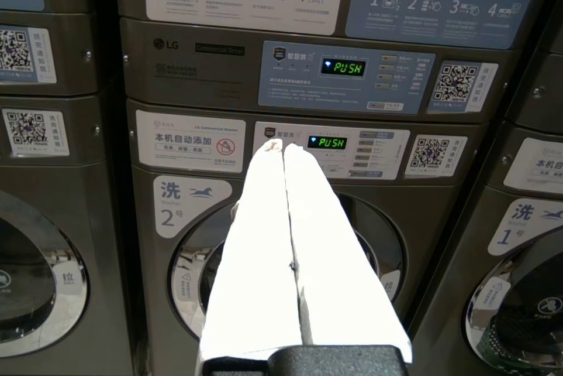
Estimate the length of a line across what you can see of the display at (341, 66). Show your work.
True size ≈ 6.8 cm
Edges: (322, 65), (364, 69)
Size in pixels = √((364 − 322)² + (69 − 65)²) = 42 px
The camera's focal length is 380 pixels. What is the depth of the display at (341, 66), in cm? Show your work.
Distance from the camera = focal length × true size ÷ size in pixels = 380 × 6.8 ÷ 42 = 61.5 cm
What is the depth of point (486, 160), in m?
0.745
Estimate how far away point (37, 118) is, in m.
0.638
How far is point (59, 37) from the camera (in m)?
0.576
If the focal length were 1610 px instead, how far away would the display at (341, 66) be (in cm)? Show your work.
Distance from the camera = focal length × true size ÷ size in pixels = 1610 × 6.8 ÷ 42 = 260.7 cm
